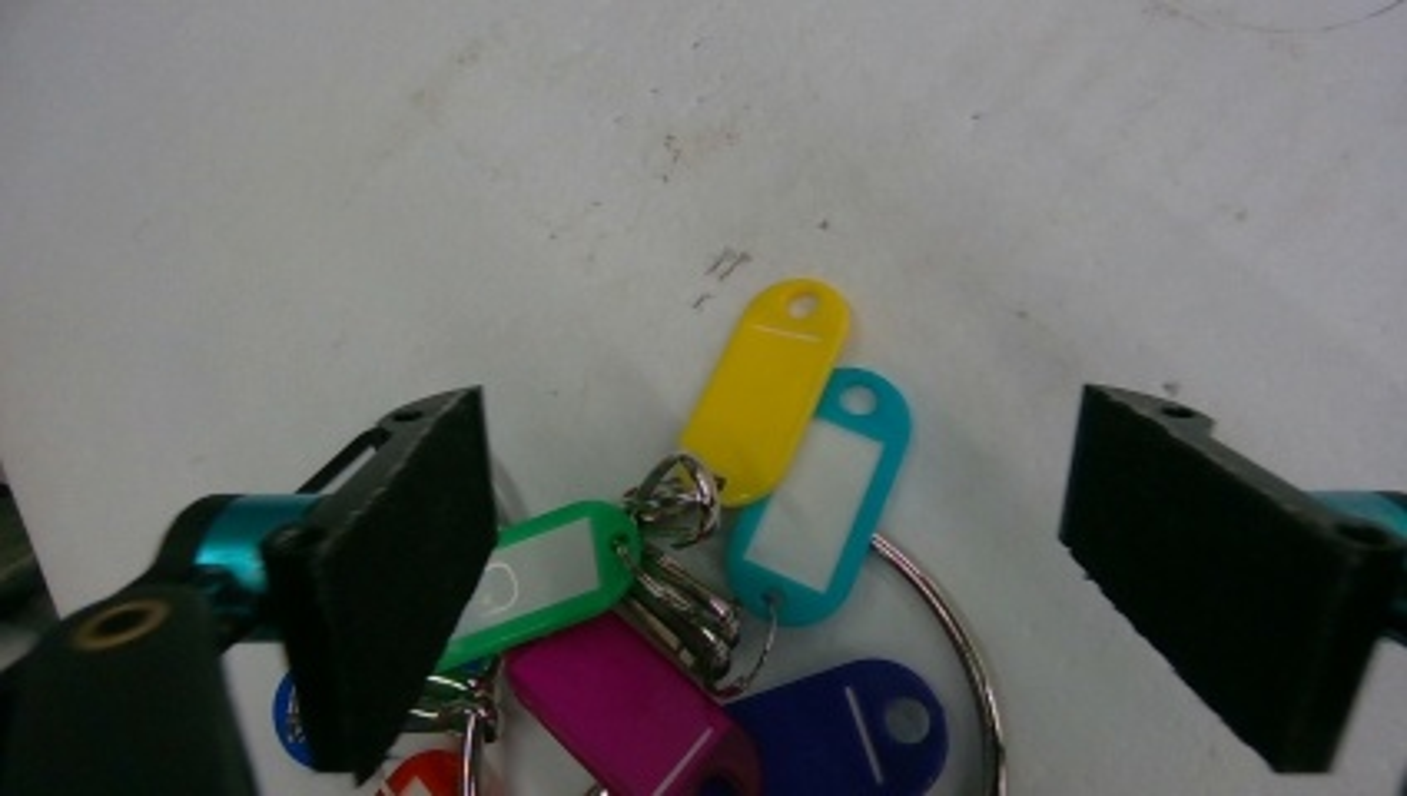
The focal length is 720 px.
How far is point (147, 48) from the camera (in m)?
0.218
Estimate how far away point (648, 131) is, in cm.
16.4
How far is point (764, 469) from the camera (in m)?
0.123
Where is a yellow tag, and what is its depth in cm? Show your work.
Pixel: (758, 399)
Edges: (717, 365), (812, 412)
Apparent size = √((812 − 717)² + (412 − 365)²) = 106 px
True size ≈ 2.0 cm
Depth = focal length × true size / apparent size = 720 × 2.0 / 106 = 13.6 cm
